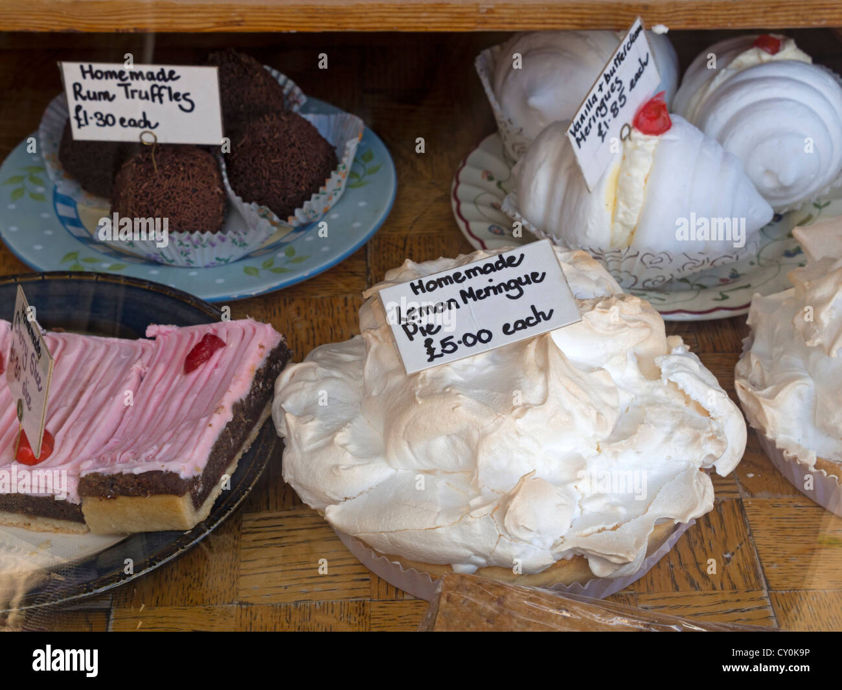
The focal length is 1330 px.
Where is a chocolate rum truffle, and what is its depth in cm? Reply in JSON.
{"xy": [171, 188], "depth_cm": 56.2}
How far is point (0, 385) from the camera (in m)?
0.486
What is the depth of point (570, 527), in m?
0.420
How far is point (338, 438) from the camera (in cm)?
44.2
